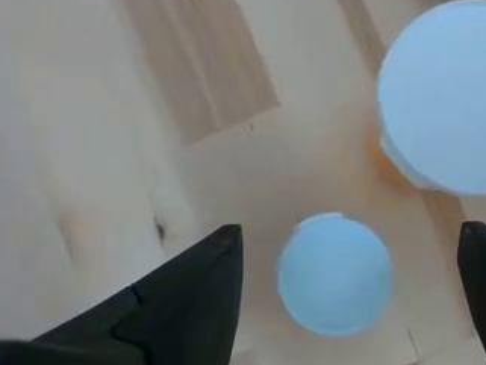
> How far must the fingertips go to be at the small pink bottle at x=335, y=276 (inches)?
0.3 in.
